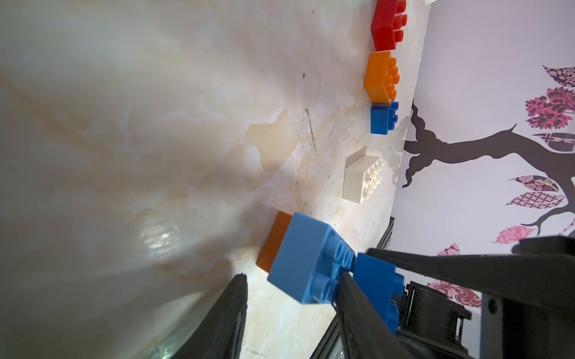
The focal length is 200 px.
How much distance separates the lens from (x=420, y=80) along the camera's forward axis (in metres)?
0.566

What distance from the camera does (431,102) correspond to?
22.10 inches

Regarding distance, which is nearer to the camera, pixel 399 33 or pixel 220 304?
pixel 220 304

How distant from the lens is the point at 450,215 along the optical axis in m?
0.561

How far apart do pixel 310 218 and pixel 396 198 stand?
633mm

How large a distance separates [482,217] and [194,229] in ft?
2.317

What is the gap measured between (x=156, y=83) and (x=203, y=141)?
0.021 metres

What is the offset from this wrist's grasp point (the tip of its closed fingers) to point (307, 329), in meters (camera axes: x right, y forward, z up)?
(0.018, 0.102, -0.095)

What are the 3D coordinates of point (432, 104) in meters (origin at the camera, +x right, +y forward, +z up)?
(0.399, 0.560, 0.176)

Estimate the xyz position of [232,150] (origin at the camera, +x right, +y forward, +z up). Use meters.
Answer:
(-0.024, 0.084, 0.008)

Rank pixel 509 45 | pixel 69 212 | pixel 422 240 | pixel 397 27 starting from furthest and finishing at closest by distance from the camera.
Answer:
pixel 422 240 → pixel 509 45 → pixel 397 27 → pixel 69 212

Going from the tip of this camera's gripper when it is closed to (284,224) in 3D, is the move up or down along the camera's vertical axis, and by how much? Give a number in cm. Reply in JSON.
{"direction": "up", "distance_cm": 2.2}

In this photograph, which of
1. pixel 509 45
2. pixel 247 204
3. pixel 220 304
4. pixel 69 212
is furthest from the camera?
pixel 509 45

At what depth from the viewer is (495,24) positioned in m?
0.470

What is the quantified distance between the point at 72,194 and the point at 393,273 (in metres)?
0.126

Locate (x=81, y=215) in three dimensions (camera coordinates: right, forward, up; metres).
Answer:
(-0.052, 0.050, -0.010)

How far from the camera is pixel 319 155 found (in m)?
0.151

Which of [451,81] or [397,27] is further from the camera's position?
[451,81]

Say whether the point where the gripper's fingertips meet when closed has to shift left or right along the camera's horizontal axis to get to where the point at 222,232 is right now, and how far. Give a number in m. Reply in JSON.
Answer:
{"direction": "left", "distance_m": 0.029}

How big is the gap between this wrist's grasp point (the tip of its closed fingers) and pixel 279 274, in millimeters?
12

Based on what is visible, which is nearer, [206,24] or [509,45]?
[206,24]

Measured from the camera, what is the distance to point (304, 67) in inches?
4.54

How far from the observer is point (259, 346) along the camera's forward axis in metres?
0.131

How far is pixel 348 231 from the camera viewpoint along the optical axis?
10.02 inches

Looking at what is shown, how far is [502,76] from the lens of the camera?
0.478 meters

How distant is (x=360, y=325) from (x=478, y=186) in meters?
0.655

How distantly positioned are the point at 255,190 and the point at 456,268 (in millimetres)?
102
